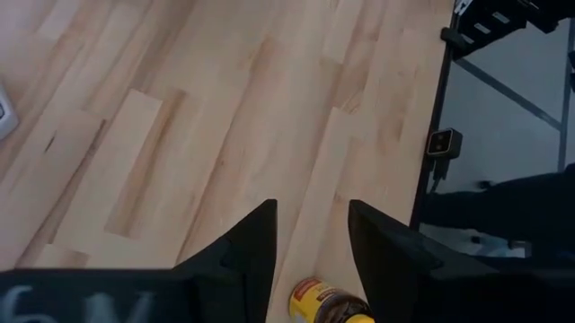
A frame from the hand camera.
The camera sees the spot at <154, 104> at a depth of 15.1 inches.
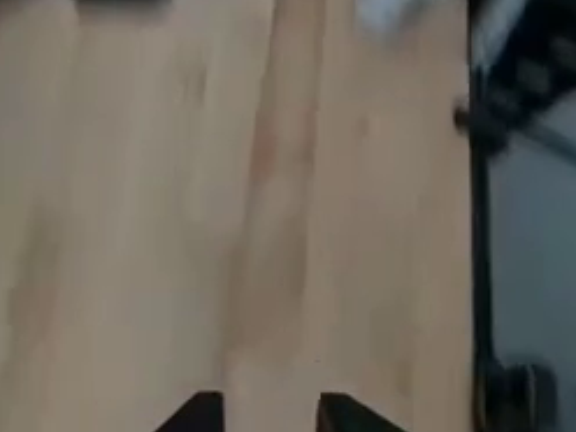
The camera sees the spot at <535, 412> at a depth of 20.0 inches.
